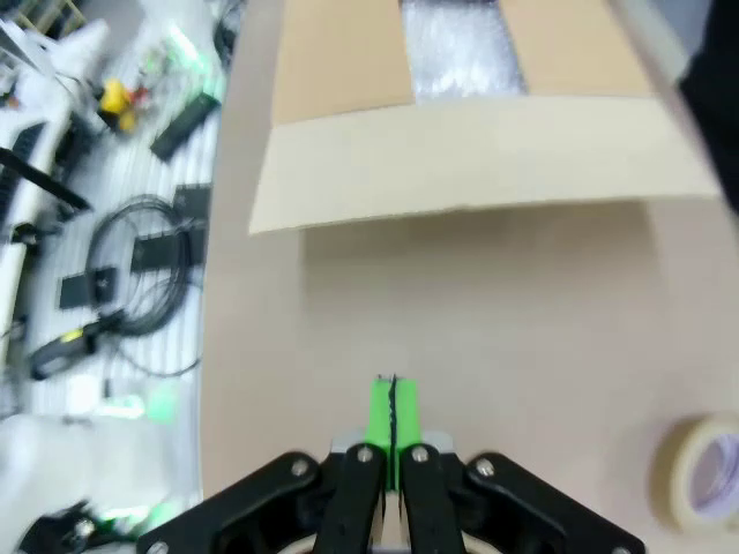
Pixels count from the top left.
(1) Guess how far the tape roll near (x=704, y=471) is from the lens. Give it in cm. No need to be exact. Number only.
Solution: 28
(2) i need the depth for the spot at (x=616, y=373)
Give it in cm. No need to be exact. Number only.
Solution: 33
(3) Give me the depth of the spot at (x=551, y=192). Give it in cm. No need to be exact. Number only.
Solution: 24
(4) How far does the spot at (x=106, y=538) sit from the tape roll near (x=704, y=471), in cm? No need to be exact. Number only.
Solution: 74
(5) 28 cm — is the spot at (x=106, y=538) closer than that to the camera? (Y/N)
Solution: N
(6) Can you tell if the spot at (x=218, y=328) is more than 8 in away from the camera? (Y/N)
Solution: Y
